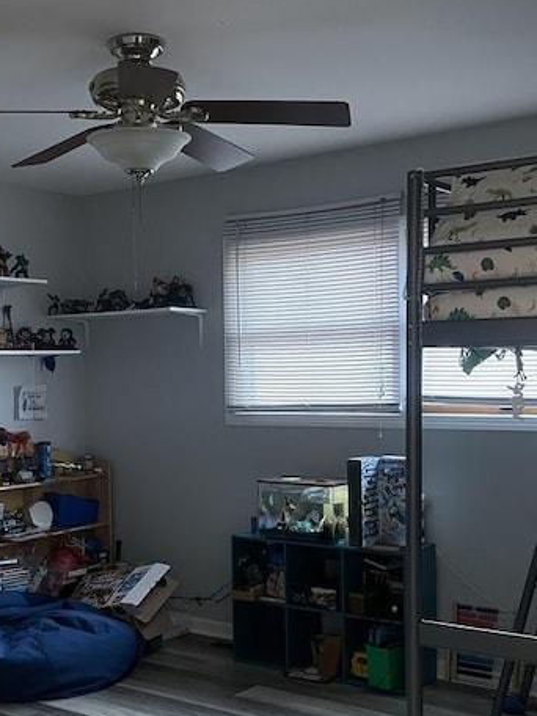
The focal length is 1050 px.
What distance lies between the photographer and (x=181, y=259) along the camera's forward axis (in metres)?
5.83

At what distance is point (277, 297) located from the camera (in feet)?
18.0

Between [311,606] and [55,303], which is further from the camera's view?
[55,303]

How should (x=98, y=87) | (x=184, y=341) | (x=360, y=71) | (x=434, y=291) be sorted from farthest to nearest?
(x=184, y=341)
(x=360, y=71)
(x=98, y=87)
(x=434, y=291)

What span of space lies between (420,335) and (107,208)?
3.75 m

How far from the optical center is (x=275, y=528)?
202 inches

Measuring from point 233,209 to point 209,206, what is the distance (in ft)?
0.52

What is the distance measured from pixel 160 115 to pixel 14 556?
3080 millimetres

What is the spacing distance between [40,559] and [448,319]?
11.9 ft

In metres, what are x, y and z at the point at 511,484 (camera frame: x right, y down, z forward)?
(1.08, 0.57, 4.75)

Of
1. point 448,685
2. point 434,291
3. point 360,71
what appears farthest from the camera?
point 448,685

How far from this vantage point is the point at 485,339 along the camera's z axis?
2.66m

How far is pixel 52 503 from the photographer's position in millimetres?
5729

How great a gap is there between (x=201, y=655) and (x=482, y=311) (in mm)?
3243

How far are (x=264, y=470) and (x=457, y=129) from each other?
194cm

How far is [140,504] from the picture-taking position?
599 cm

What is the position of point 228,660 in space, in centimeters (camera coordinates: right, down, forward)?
(-20, 154, 524)

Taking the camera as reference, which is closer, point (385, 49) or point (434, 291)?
point (434, 291)

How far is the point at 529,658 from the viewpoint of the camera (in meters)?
2.47

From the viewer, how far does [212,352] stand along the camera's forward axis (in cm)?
572

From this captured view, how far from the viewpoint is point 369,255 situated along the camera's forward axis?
17.1 ft

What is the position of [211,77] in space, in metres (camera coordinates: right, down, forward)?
(-0.21, -1.02, 3.91)
